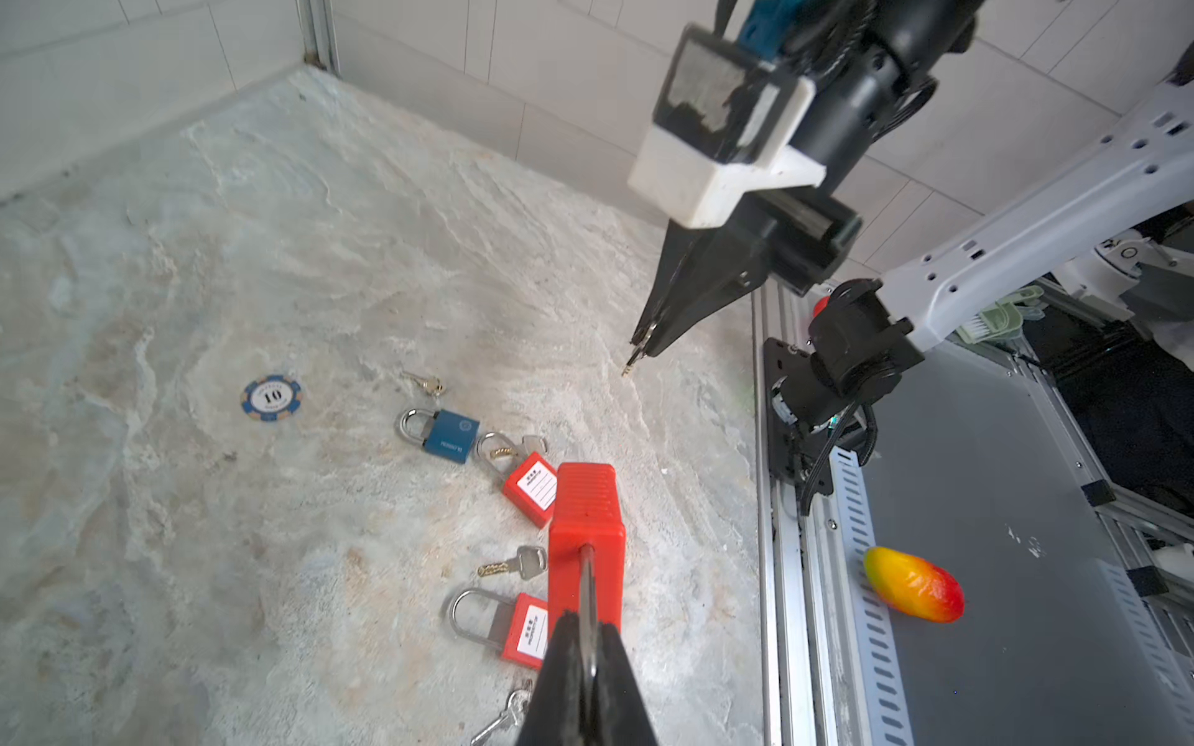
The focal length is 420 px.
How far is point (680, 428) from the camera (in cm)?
44.1
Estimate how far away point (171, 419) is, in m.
0.31
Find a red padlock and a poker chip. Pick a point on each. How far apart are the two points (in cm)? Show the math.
Red padlock: pixel (528, 485), depth ~ 33.6 cm
Poker chip: pixel (271, 397), depth ~ 33.2 cm
Offset in the image plane ~ 21.5 cm
Depth offset = 33.6 - 33.2 = 0.4 cm
Straight-line distance = sqrt(offset in the image plane**2 + depth offset**2) = sqrt(21.5**2 + 0.4**2) = 21.5 cm
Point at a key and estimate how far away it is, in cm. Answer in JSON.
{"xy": [528, 563], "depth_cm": 32.2}
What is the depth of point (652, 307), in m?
0.23
